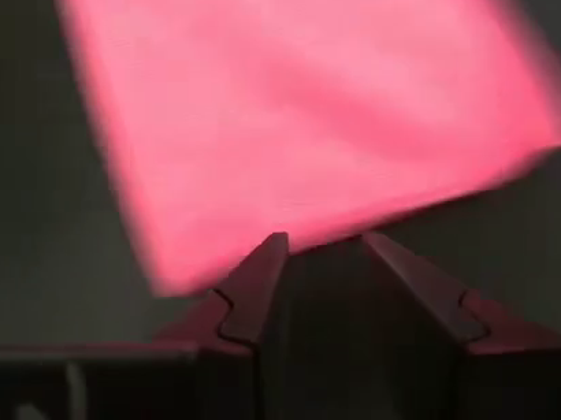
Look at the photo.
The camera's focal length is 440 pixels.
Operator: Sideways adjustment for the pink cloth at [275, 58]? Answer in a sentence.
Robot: Taken left-right from the claw, the pink cloth is located 0.6 inches left.
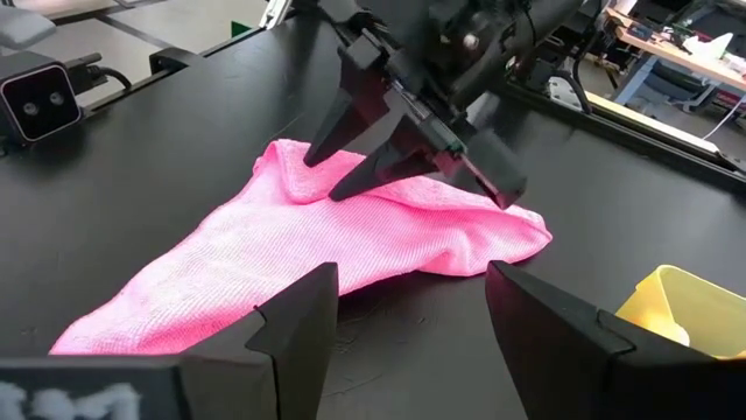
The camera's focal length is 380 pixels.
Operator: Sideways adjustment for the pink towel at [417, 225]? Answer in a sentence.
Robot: Taken left-right from the claw, the pink towel is located 0.7 inches right.
